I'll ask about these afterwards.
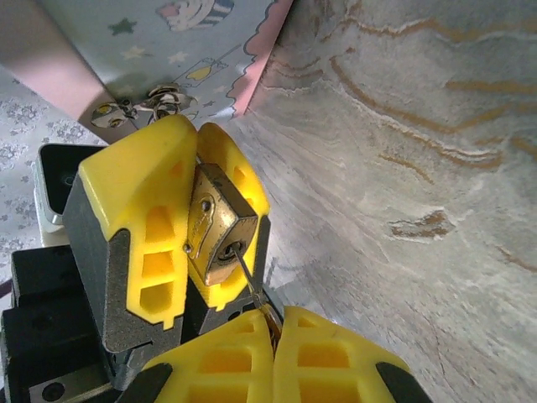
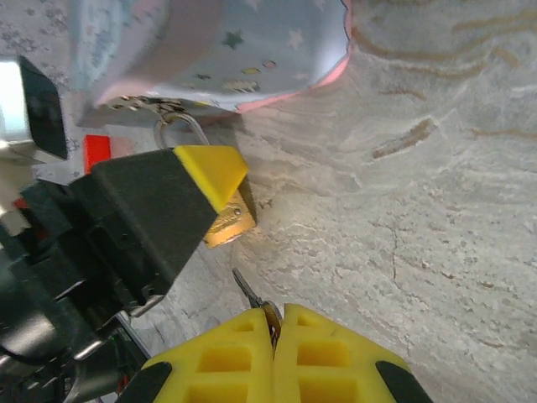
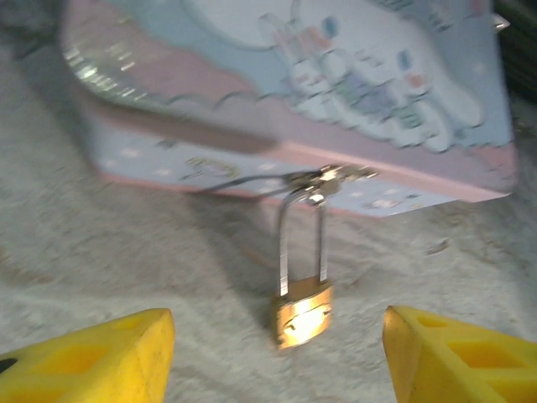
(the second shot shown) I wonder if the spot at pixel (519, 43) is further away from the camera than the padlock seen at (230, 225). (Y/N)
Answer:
N.
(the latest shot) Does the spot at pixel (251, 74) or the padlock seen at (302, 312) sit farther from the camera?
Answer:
The padlock seen at (302, 312).
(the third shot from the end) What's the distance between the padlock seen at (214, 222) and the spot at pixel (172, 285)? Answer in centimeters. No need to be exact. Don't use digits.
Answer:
Three centimetres.
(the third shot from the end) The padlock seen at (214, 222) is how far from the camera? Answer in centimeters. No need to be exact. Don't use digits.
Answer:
Ten centimetres.
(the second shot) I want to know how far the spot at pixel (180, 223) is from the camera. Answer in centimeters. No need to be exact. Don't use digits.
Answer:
Fourteen centimetres.
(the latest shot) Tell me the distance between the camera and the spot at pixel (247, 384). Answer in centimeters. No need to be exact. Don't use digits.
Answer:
Fifteen centimetres.
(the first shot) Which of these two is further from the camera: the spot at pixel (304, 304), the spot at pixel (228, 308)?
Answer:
The spot at pixel (304, 304).
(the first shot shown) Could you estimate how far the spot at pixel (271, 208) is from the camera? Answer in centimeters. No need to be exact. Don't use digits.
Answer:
Twenty-three centimetres.
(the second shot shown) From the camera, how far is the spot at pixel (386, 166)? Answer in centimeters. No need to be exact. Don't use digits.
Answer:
Twelve centimetres.
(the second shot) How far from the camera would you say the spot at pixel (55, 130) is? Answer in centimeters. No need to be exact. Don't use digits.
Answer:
Seventeen centimetres.
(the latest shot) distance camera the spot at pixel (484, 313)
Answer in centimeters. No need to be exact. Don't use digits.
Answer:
Twenty-three centimetres.
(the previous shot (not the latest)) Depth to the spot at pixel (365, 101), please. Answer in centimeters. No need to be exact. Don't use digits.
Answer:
Twelve centimetres.
